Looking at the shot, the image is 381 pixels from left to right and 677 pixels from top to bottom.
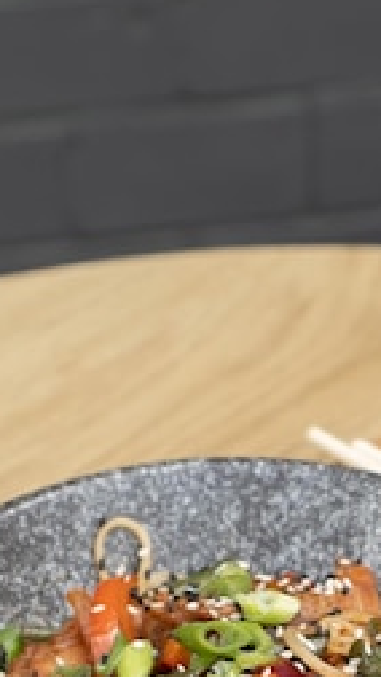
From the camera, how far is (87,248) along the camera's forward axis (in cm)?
264

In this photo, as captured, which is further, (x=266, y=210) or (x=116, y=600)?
(x=266, y=210)

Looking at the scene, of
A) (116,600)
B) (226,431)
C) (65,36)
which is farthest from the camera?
(65,36)

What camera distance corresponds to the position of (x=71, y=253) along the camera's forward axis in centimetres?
264

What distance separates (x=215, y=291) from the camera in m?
1.68

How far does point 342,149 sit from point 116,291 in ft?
3.36

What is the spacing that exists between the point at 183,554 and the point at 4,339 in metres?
0.52

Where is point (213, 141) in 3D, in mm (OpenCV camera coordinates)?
(27, -234, 2616)

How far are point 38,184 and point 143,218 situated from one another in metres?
0.14

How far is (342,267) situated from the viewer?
1722mm

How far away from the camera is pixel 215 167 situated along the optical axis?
262cm

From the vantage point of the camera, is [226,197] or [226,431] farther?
[226,197]

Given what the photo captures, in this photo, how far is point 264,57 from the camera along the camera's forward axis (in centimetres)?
260

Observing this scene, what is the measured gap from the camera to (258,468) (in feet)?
3.70

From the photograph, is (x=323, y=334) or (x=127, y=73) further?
(x=127, y=73)

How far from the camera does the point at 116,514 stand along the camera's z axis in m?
1.11

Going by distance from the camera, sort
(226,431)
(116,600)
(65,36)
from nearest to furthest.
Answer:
1. (116,600)
2. (226,431)
3. (65,36)

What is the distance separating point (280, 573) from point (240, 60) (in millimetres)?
1543

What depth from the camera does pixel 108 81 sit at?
257 cm

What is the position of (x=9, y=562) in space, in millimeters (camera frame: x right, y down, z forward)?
(-90, 111, 1079)

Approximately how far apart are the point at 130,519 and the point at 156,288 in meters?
0.59

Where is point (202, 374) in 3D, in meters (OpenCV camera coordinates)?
(0.01, 0.03, 1.54)

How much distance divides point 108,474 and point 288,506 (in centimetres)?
9
